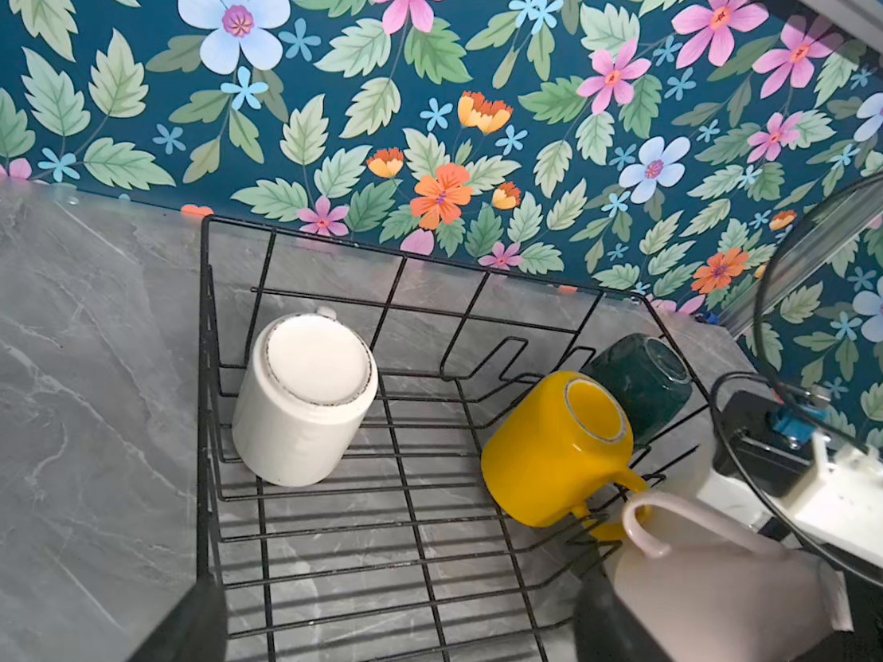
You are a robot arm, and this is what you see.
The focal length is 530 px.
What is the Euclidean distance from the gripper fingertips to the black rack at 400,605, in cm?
30.3 centimeters
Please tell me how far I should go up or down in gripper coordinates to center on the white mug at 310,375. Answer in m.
down by 0.101 meters
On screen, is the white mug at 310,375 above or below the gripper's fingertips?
above
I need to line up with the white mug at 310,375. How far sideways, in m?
left by 0.062 meters
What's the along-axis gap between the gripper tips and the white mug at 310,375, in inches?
8.5 inches
